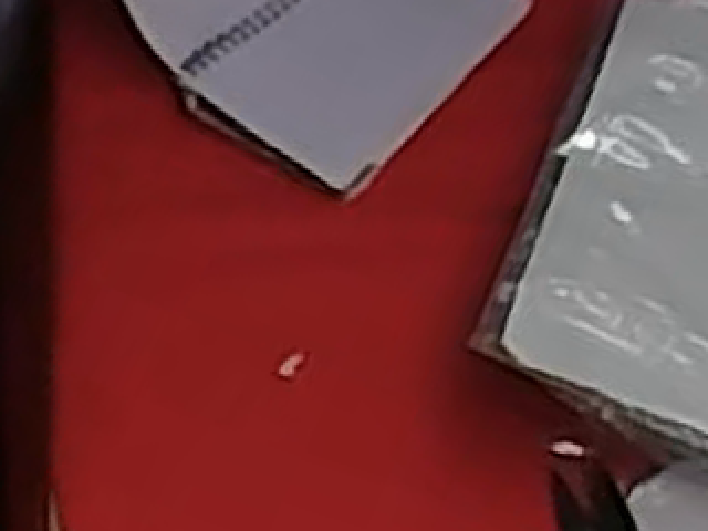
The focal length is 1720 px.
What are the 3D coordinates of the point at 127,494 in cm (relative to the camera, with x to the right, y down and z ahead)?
(-7.3, 7.4, 55.6)

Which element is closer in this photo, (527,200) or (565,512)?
(565,512)

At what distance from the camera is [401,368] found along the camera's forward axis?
1.974ft

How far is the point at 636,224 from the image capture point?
623mm

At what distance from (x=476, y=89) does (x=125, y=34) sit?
0.143 m

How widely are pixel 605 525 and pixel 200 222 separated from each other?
18.0cm

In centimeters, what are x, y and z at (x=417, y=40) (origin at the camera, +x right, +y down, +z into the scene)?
(2.6, -9.2, 70.7)

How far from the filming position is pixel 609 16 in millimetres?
707

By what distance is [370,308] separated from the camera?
2.024 ft

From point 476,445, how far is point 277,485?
0.225 feet

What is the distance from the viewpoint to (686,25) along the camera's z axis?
69.8 cm

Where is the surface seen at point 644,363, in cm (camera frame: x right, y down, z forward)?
(9.2, 3.1, 56.8)

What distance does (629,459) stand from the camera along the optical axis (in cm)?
57.9

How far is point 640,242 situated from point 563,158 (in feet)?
0.166

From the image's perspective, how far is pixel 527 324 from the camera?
0.573m

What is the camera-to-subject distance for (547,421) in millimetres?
584

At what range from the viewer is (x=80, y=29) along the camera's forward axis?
2.187 ft

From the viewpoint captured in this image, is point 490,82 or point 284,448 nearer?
point 284,448

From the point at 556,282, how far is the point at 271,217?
0.375 ft

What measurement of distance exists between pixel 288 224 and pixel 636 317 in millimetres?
134
